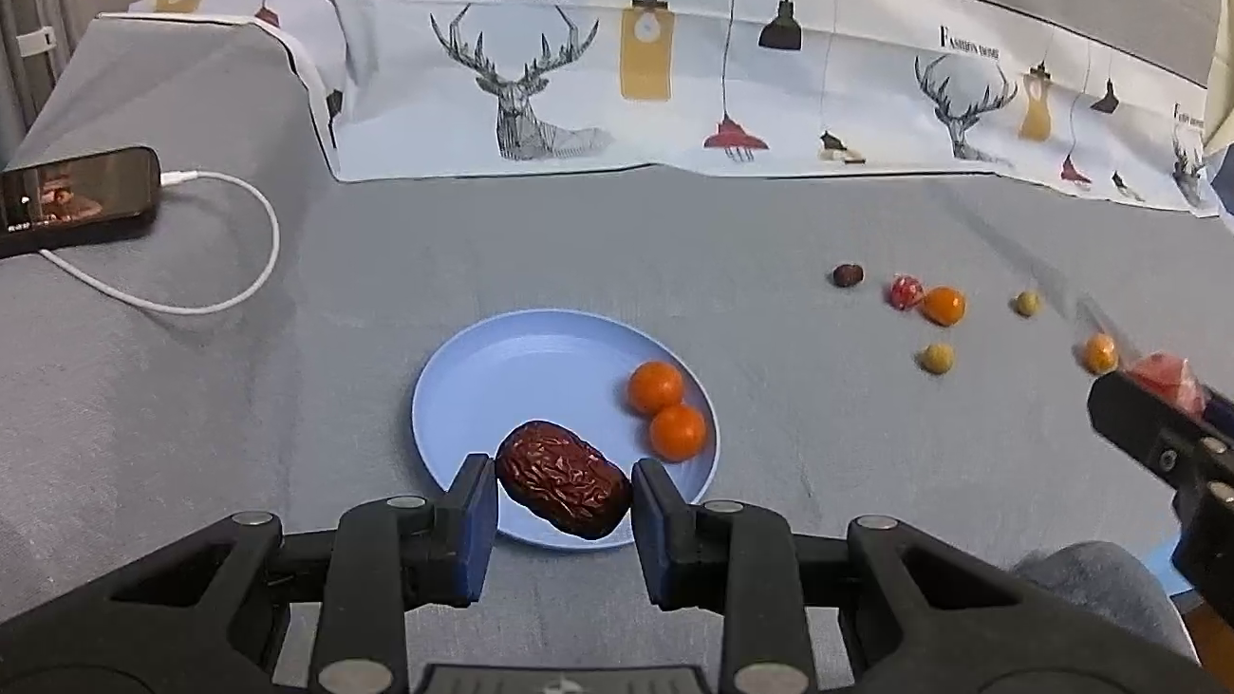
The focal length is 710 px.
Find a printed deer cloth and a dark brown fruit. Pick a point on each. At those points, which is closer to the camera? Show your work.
Printed deer cloth: at (458, 47), depth ≈ 73.7 cm
Dark brown fruit: at (549, 472), depth ≈ 13.8 cm
Comparison: 13.8 < 73.7
Closer: dark brown fruit
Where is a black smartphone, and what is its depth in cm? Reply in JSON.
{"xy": [101, 197], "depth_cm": 32.5}
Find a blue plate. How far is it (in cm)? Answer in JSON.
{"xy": [512, 369], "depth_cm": 49.9}
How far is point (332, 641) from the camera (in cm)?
6.5
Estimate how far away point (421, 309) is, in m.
0.546
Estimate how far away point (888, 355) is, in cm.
56.8
